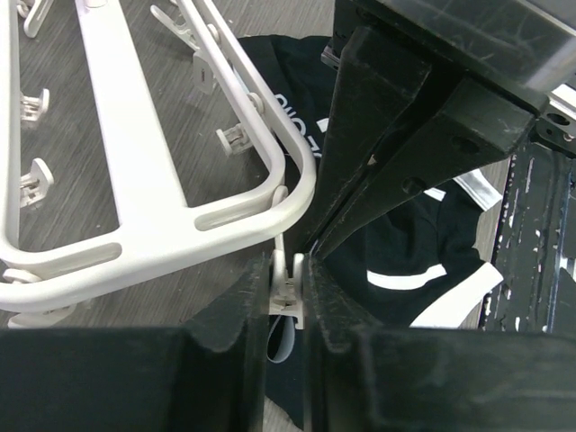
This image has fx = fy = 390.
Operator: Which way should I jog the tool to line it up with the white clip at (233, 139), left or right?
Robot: Left, I think.
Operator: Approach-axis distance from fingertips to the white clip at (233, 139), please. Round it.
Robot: Roughly 6 centimeters ahead of the tips.
